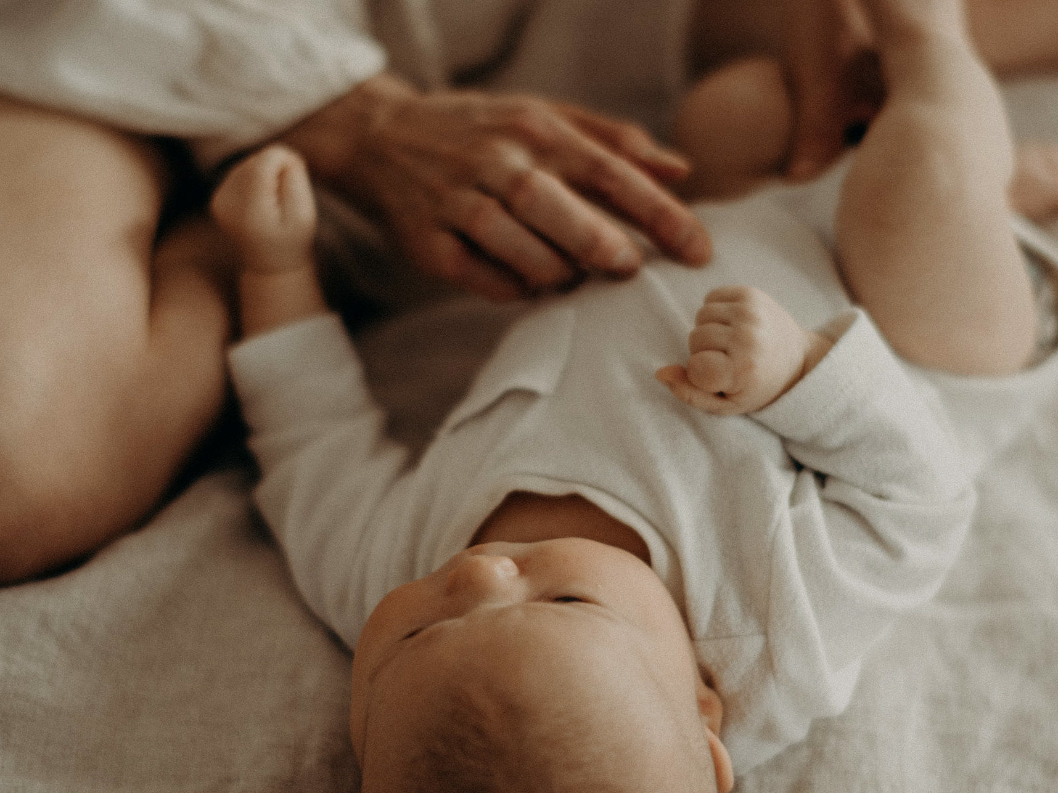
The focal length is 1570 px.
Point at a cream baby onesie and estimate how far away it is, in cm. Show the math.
Pixel: (663, 467)
Opposite edges: (254, 450), (969, 473)
Size in pixels = √((969 − 254)² + (473 − 450)²) = 715 px
True size ≈ 20.9 cm
Distance from the camera = focal length × true size / size in pixels = 1570 × 20.9 / 715 = 45.9 cm
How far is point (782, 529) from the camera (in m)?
0.435
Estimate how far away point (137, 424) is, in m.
0.491
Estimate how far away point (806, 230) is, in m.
0.510
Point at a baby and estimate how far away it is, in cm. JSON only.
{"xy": [649, 517], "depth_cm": 44.4}
